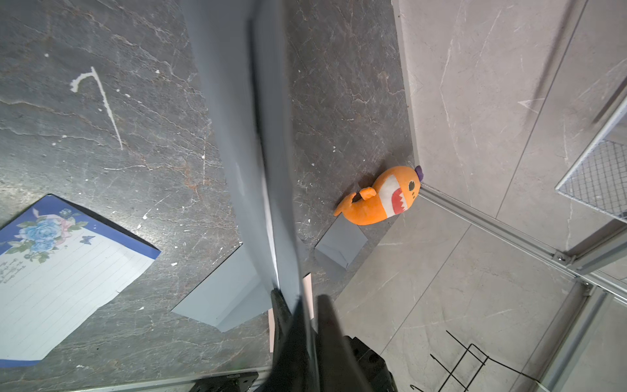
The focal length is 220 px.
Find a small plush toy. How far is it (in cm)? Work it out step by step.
Pixel: (388, 198)
Endpoints: (349, 220), (422, 173)
Apparent size = √((422 - 349)² + (220 - 173)²) = 87 px
Physical size ≈ 21.5 cm
Distance from the camera = focal length · physical size / apparent size = 220 · 21.5 / 87 = 54.4 cm
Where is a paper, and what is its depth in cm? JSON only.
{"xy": [70, 262], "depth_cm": 23.1}
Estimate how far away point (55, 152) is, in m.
0.19
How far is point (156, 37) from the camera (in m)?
0.20
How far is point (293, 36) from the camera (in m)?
0.28
